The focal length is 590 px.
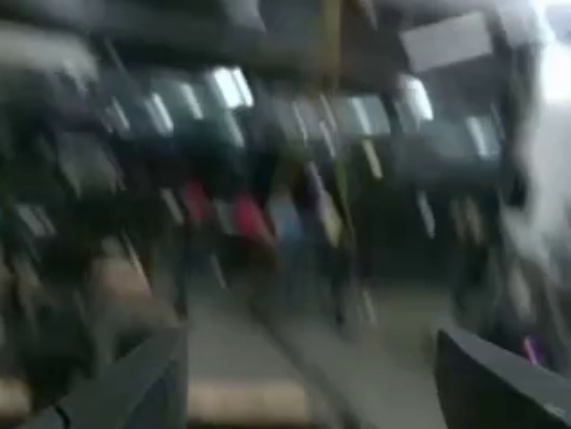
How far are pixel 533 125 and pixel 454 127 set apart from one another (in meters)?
0.52

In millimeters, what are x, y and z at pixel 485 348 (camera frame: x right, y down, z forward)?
(32, 22, 94)

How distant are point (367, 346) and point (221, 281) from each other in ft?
4.07

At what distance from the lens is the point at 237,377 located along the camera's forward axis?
135.26 inches

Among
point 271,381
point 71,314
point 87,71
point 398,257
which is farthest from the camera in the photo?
point 398,257

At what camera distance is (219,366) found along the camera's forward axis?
141.92 inches

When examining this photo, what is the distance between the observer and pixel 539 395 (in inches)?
3.01

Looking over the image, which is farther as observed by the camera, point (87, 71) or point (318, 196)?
point (318, 196)

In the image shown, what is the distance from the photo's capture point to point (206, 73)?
4.11m

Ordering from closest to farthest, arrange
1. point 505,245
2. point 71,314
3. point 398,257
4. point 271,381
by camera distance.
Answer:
point 71,314 → point 271,381 → point 505,245 → point 398,257

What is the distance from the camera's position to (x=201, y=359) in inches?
144.49

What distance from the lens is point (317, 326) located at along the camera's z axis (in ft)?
15.03

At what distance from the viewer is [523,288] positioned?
13.293ft

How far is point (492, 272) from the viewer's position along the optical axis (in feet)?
13.81

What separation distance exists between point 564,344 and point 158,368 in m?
4.25

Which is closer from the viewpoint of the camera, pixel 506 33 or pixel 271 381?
pixel 271 381

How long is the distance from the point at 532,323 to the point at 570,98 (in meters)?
1.50

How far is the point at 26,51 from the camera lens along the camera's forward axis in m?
3.70

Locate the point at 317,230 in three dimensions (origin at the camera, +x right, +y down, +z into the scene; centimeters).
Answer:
(23.7, 12.9, 451.2)

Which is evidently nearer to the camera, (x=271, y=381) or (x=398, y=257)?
(x=271, y=381)

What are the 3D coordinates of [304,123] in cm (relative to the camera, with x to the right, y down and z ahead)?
(13.3, -64.2, 429.7)

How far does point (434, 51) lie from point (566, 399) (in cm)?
435.2

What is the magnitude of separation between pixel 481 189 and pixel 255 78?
1773mm
